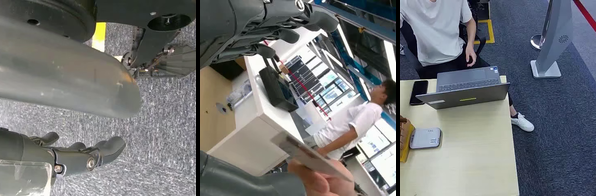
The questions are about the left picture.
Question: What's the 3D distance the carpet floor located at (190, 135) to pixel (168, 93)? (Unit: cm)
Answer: 13.7 centimeters

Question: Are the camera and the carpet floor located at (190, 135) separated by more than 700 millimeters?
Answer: no

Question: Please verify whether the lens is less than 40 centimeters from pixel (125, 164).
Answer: no

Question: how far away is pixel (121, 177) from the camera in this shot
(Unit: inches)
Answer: 26.6 inches

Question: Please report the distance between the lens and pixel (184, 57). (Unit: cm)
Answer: 55.1 centimeters

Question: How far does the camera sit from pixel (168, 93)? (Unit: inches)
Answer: 23.1 inches

